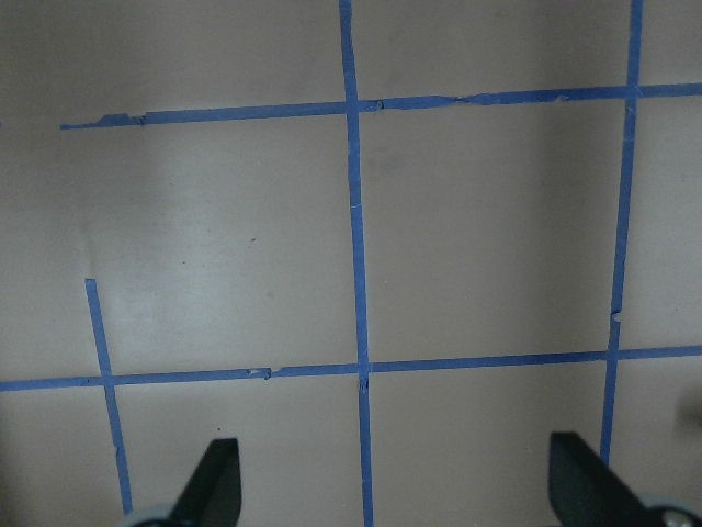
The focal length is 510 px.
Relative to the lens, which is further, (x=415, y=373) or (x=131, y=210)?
(x=415, y=373)

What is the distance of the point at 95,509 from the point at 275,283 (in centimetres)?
31.1

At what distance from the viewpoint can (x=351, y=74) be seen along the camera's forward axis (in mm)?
422

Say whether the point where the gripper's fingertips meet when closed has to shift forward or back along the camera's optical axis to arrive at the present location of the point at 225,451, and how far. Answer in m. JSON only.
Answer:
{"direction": "back", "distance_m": 0.024}

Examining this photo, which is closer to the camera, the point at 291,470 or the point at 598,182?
the point at 598,182

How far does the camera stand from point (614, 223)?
0.454 m

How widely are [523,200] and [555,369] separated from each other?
168 mm

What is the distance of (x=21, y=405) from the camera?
0.492 m

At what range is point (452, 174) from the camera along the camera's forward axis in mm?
443

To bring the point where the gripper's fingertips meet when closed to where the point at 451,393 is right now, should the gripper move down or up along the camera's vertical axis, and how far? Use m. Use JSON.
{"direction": "down", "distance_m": 0.067}

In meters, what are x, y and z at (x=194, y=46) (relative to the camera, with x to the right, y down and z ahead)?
(-0.128, -0.178, 0.415)

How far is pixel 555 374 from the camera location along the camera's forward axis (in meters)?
0.490

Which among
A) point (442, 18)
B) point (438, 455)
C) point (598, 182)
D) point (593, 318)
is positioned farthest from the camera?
point (438, 455)

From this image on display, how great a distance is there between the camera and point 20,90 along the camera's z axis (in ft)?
1.388

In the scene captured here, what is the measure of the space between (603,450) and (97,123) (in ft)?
1.857

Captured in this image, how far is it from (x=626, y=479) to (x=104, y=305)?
54.4 cm

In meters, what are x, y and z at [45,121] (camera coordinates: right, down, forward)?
(-0.259, -0.121, 0.429)

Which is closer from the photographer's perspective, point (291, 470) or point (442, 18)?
point (442, 18)

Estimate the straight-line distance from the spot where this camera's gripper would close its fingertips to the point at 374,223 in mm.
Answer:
307

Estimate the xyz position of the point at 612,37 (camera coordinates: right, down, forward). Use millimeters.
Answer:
(213, -186, 416)

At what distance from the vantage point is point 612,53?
16.48 inches

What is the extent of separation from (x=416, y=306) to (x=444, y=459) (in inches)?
6.50

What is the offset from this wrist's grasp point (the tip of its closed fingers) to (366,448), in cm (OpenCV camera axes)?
(0.3, 12.5, 34.8)

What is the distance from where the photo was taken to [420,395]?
49.4cm

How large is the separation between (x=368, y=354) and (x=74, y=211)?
0.962 feet

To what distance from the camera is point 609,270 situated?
0.465 m

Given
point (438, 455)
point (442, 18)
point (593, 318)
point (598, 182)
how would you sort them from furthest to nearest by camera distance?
point (438, 455) → point (593, 318) → point (598, 182) → point (442, 18)
